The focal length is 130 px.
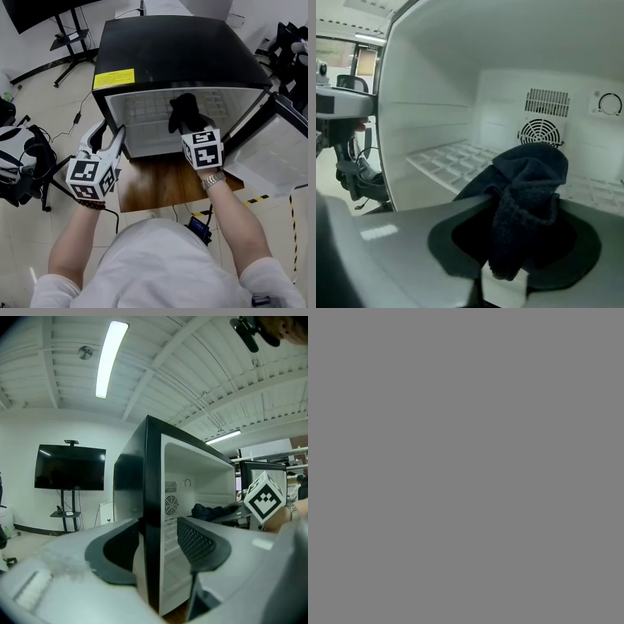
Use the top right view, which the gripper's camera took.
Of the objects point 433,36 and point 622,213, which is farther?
point 433,36

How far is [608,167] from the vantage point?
143 mm

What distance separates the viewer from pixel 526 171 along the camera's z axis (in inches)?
3.81

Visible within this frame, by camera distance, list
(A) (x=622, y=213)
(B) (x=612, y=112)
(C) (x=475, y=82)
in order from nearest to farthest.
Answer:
(A) (x=622, y=213) → (B) (x=612, y=112) → (C) (x=475, y=82)

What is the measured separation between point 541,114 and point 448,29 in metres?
0.21

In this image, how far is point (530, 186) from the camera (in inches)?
3.60

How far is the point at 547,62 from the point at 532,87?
63mm

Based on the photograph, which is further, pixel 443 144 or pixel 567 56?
pixel 443 144

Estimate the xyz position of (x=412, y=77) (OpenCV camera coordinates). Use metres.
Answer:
(-0.097, -0.112, 0.183)

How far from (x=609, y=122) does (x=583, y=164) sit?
3.73 inches

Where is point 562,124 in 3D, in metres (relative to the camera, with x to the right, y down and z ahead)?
(0.166, -0.051, 0.185)

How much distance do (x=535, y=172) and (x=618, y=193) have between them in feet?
0.55

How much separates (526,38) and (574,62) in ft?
0.30

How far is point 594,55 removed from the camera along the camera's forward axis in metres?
0.07

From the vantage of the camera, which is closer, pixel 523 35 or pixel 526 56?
pixel 523 35

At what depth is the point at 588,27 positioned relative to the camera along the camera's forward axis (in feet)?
0.14

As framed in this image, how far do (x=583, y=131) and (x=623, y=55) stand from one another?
14.8 cm

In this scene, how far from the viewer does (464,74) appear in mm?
245

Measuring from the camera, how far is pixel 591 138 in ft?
0.51

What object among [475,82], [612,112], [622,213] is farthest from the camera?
[475,82]

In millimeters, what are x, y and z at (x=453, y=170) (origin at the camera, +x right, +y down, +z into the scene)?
(-24, 23, 198)

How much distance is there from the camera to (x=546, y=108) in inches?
7.87

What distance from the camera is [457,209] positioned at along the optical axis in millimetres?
87
